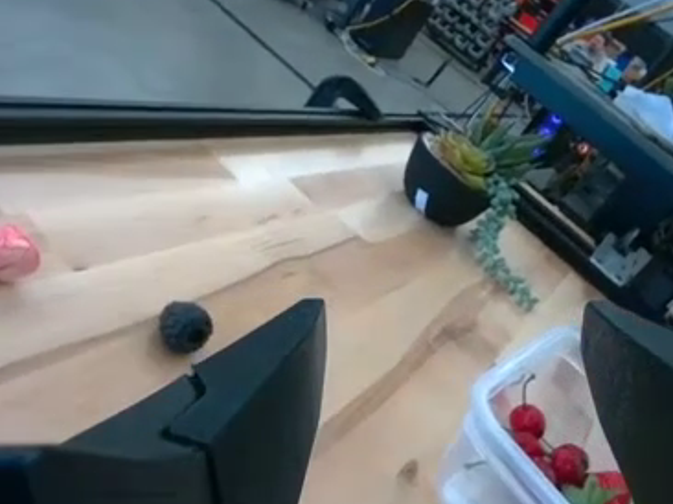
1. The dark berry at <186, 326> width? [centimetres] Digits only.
2.4
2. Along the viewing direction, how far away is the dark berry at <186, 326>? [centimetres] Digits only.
27.8
